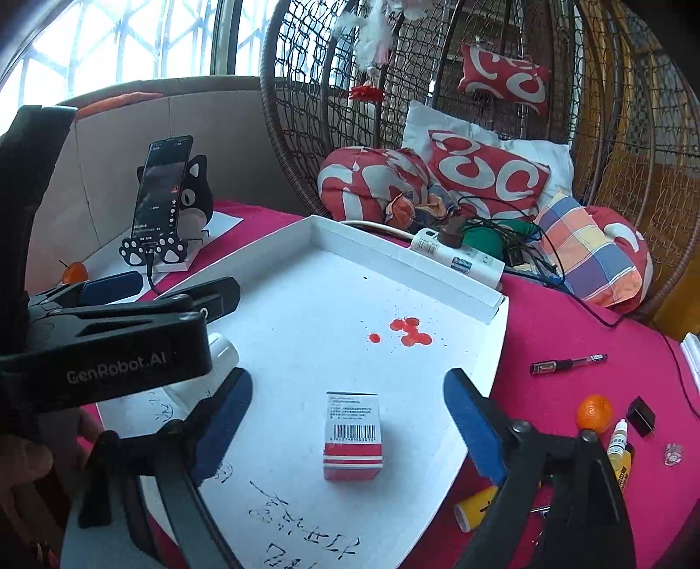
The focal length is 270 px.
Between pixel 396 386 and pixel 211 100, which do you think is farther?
pixel 211 100

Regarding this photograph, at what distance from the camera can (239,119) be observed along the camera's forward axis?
0.506m

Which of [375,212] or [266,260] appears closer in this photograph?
[266,260]

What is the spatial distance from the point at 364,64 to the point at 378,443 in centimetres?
66.3

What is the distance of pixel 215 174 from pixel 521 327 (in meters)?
0.640

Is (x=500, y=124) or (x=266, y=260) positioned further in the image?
(x=500, y=124)

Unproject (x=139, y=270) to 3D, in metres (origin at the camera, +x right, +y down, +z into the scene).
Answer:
(-0.266, -0.033, 0.270)

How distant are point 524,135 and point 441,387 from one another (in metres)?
0.947

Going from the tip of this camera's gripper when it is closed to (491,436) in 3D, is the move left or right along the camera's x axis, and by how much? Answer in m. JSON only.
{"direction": "right", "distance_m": 0.045}

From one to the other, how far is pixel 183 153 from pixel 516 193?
76.0 cm

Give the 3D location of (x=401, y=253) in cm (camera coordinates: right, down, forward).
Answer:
(5.9, -4.6, 28.7)

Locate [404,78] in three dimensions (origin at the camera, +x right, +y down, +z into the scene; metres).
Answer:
(0.181, -0.683, 0.631)

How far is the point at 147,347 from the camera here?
6.7 centimetres

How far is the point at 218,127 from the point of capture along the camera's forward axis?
0.466 metres

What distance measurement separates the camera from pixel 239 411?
8.9cm

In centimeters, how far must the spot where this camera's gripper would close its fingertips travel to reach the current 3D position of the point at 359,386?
7.5

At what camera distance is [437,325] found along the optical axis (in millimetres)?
253

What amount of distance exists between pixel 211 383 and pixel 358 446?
0.353ft

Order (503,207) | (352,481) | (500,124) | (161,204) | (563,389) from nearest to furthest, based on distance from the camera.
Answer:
(352,481)
(563,389)
(161,204)
(503,207)
(500,124)

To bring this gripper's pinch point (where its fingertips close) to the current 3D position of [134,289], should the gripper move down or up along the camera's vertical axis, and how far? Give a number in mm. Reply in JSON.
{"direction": "up", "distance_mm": 42}

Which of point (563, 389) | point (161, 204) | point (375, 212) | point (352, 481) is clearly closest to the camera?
point (352, 481)

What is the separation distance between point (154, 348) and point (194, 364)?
1.5 centimetres

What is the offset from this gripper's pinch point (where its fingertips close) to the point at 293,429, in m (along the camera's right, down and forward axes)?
(-0.038, 0.054, 0.036)

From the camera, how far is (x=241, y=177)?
1.951 feet

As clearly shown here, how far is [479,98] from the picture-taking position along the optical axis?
662mm

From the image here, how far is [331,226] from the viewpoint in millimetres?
320

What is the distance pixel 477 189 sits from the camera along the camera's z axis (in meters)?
0.621
